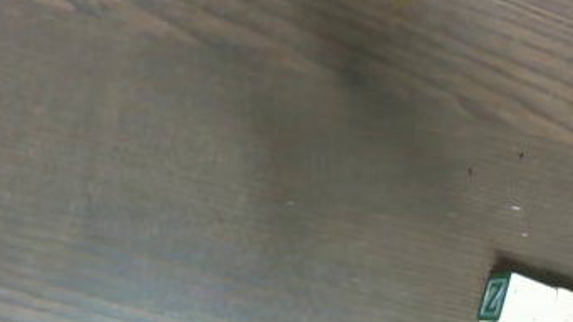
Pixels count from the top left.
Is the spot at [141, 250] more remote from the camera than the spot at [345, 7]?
No.
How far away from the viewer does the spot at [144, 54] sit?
13.2 inches.
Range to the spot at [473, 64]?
14.1 inches.
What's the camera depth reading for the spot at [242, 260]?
12.2 inches.
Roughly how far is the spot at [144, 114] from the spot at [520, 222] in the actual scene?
9.4 inches.
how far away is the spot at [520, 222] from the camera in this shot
13.1 inches.
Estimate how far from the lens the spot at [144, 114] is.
12.9 inches.
